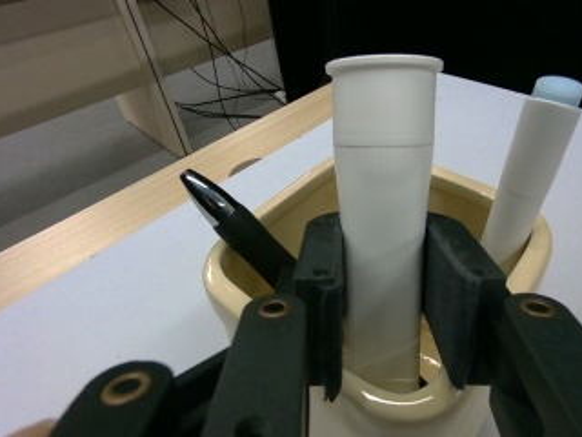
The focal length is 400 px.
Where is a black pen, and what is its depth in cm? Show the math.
Pixel: (239, 226)
Edge pixels: (220, 237), (247, 210)
Apparent span = sqrt((247 - 220)^2 + (237 - 210)^2) = 38 px
Physical span ≈ 1.1 cm
Depth = focal length * physical span / apparent span = 400 * 1.1 / 38 = 11.6 cm
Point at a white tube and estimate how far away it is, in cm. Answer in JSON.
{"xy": [382, 208], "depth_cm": 8.9}
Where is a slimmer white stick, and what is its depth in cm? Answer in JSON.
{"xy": [531, 164], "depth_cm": 9.5}
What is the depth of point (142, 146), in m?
1.818
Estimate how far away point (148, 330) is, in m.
0.231
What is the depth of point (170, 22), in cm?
141.7
